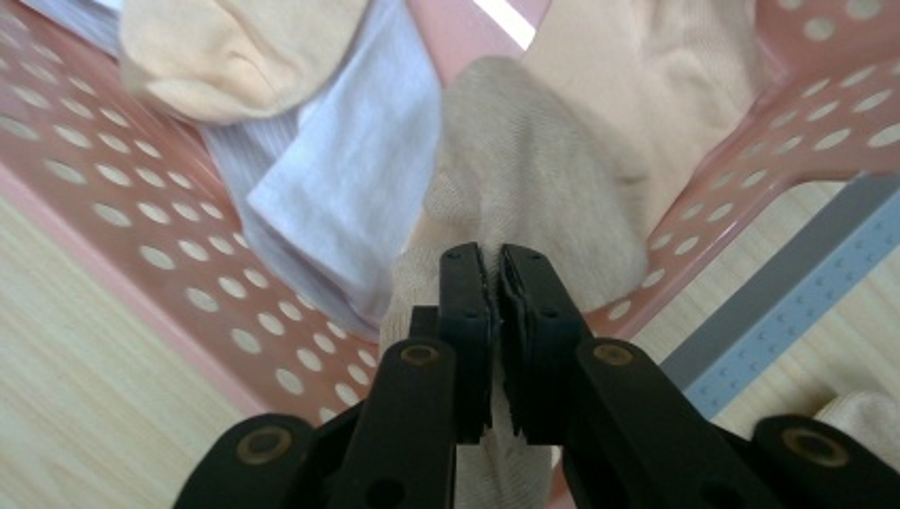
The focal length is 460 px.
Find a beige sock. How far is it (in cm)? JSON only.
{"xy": [226, 60], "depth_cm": 15.6}
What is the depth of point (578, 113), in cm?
17.6
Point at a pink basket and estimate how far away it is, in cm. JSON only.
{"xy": [107, 172], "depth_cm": 12.8}
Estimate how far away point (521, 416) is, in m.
0.08
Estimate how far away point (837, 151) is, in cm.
12.6
